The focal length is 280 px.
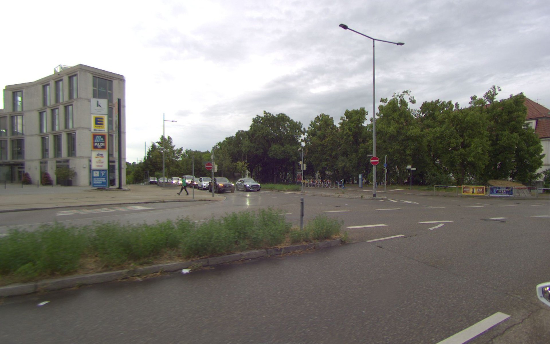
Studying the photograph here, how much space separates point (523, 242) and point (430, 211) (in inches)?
215

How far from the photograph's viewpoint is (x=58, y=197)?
19.9 m

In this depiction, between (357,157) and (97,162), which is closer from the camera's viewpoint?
(97,162)

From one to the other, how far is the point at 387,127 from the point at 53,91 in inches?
1964

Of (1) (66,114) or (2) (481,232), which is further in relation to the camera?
(1) (66,114)

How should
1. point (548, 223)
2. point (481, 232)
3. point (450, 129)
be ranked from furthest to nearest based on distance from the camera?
point (450, 129) > point (548, 223) > point (481, 232)

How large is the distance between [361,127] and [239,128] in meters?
27.5

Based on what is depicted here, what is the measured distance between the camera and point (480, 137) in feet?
105

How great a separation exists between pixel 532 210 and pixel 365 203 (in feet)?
23.5

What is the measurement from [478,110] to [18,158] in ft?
236

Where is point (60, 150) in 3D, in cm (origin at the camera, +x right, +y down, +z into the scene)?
(-3281, -345, 4271)

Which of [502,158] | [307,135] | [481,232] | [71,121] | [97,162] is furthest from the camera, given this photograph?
[307,135]

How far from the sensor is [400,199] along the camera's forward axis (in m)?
18.0

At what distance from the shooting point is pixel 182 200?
18.0 meters

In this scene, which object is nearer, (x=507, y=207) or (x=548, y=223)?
(x=548, y=223)

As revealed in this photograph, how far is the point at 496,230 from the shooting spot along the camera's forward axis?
7901mm

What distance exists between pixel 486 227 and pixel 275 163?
48.9 m

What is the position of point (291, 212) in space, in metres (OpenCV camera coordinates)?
(0.58, 1.46, 11.10)

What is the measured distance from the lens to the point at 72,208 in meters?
13.4

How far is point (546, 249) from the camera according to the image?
234 inches

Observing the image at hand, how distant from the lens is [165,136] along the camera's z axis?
4450cm

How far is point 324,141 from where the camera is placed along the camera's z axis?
47.6 metres

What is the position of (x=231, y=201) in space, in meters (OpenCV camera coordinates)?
(-2.65, 1.58, 16.55)
